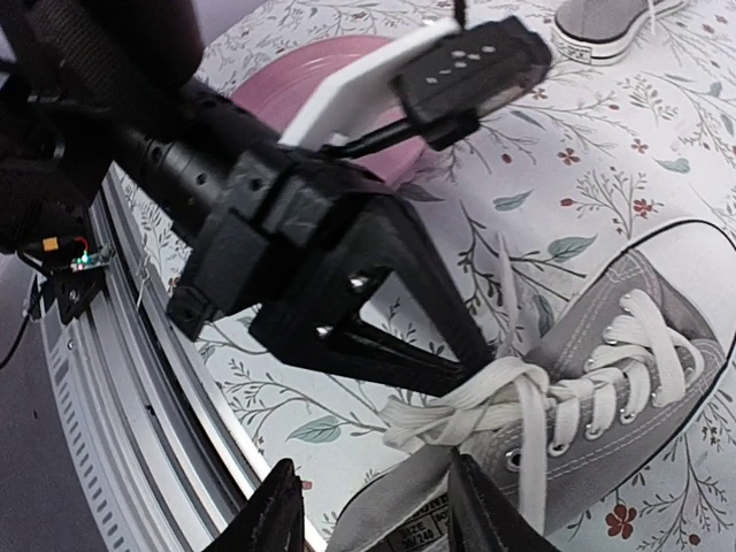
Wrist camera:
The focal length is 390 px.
The gripper is lined up with the round pink plate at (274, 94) once it moves 8cm left and 10cm up.
To reach the shoe at (564, 422), the hand has to go right.
The depth of the shoe at (564, 422) is 12cm.
The round pink plate sits 32cm from the camera.
